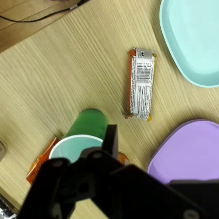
Q: distance camera the purple plate at (x=197, y=152)
Options: 44.0 centimeters | 106.8 centimeters | 68.6 centimeters | 28.3 centimeters
A: 44.0 centimeters
Q: Does the silver-and-orange snack bar at (x=142, y=85) lie beyond 30 centimeters of the camera?
Options: Yes | No
A: Yes
Q: How much distance separates the camera from the green cup at (x=89, y=123)?
Options: 9.6 centimeters | 18.0 centimeters | 33.8 centimeters
A: 33.8 centimeters
Q: Is pixel (x=177, y=71) less than 60 centimeters from the camera?
Options: Yes | No
A: Yes
Q: What's the range from the camera to the teal plate at (x=218, y=37)?
Options: 129.0 centimeters | 17.9 centimeters | 34.6 centimeters | 66.8 centimeters
A: 34.6 centimeters
Q: What is the depth value of pixel (x=196, y=73)?
Options: 37.0 centimeters | 14.3 centimeters | 23.0 centimeters | 8.8 centimeters
A: 37.0 centimeters
